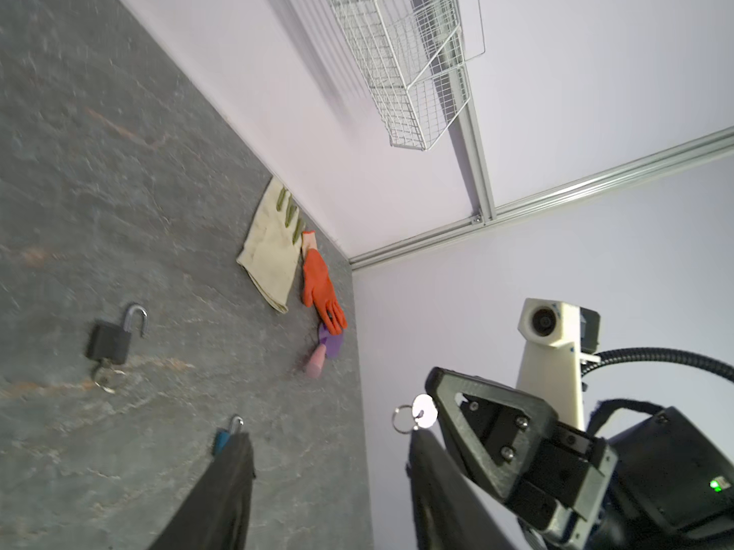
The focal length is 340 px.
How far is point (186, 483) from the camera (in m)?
0.350
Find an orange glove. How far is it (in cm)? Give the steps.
Location: (317, 292)
Opposite edges: (305, 257), (332, 334)
Size in pixels = √((332 − 305)² + (334 − 257)²) = 82 px
True size ≈ 15.9 cm
Distance from the camera = focal length × true size ÷ size in pixels = 340 × 15.9 ÷ 82 = 65.9 cm
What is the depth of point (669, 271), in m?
0.684
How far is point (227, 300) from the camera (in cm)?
48.1
